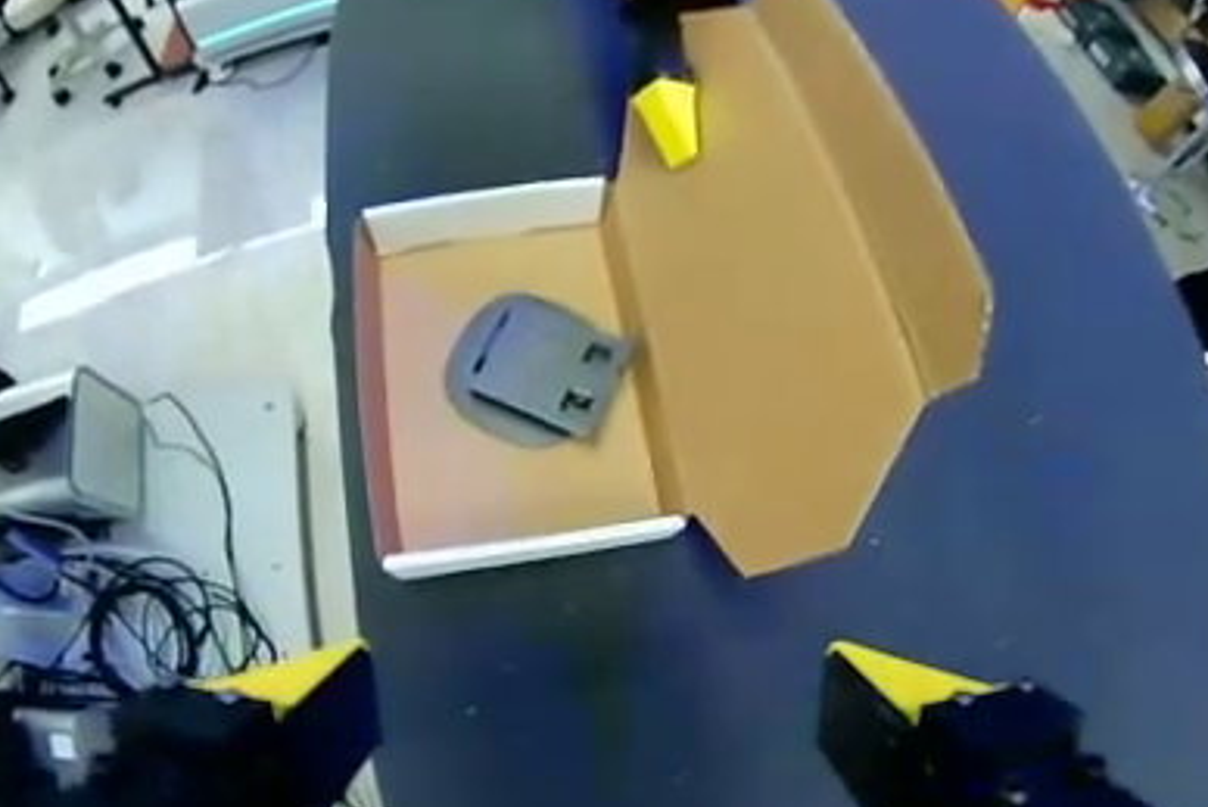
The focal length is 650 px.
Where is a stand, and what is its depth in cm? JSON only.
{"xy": [540, 362], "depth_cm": 34.0}
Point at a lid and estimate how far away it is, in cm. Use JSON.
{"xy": [795, 272], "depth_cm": 23.0}
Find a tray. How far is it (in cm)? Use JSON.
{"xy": [499, 549], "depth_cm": 28.7}
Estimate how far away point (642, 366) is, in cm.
34.3
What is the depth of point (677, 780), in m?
0.291
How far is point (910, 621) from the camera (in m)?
0.320
